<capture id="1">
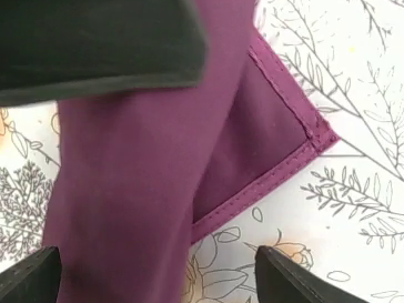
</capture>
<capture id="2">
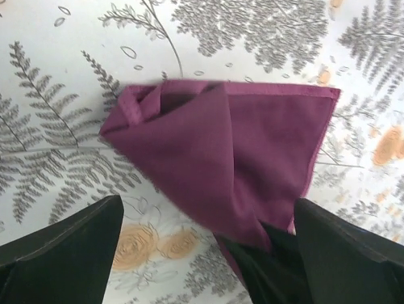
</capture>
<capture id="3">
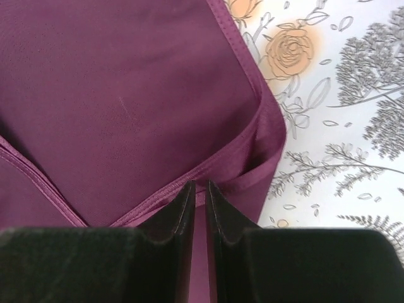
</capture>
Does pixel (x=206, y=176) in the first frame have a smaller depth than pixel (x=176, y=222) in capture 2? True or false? true
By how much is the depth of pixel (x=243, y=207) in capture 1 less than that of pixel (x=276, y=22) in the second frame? 3.2 cm
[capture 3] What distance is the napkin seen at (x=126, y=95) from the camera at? about 15.2 cm
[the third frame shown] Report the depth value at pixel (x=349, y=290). about 2.9 cm
